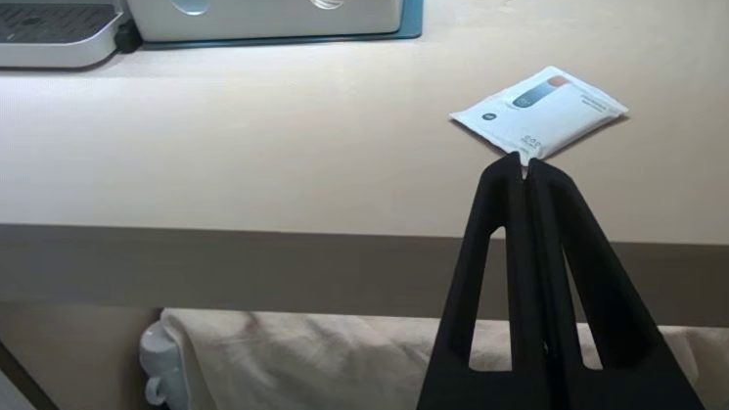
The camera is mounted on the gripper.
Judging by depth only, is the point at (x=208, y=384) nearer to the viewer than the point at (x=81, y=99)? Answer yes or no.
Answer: No
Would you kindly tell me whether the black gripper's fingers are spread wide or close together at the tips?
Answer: The gripper's fingertips are close together, with only a narrow gap between them.
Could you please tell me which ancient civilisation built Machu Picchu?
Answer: Machu Picchu was built by the Inca civilisation.
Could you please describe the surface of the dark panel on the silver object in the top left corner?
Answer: The dark panel has a textured, grille-like surface.
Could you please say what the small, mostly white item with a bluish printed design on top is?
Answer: A small sealed packet
